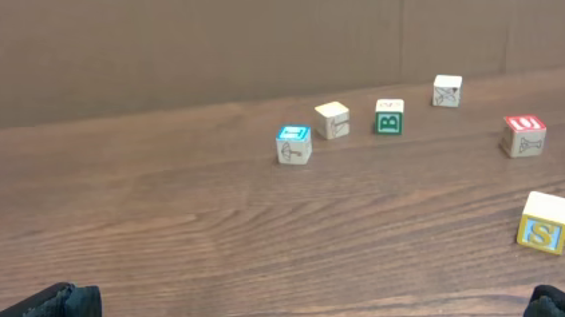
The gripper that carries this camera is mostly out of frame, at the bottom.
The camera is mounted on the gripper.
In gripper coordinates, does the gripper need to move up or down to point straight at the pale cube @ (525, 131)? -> down
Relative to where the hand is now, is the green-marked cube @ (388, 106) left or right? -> right
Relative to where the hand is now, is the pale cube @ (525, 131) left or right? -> right
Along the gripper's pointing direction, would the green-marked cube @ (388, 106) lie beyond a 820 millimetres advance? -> no
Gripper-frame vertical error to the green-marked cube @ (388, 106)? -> 96 millimetres down
